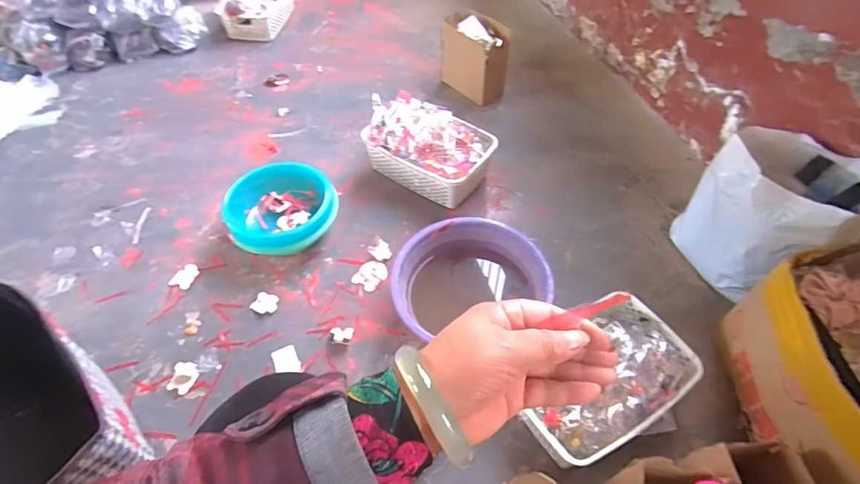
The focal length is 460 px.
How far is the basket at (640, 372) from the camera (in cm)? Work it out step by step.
Endpoints: (670, 327), (546, 451)
Real size ≈ 29.8 cm
Size in pixels = √((670 − 546)² + (451 − 327)²) = 175 px
Distance from the camera = focal length × real size ÷ size in pixels = 460 × 29.8 ÷ 175 = 78.3 cm
